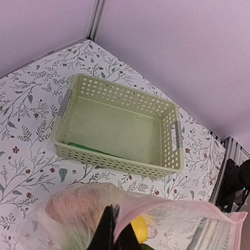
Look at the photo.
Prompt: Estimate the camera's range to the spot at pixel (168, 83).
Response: roughly 26.5 in

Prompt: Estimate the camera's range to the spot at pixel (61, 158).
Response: roughly 15.1 in

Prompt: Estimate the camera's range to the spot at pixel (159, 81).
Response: roughly 27.0 in

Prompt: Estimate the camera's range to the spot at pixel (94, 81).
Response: roughly 17.6 in

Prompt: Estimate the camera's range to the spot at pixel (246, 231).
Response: roughly 16.9 in

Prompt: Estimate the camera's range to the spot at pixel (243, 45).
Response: roughly 17.2 in

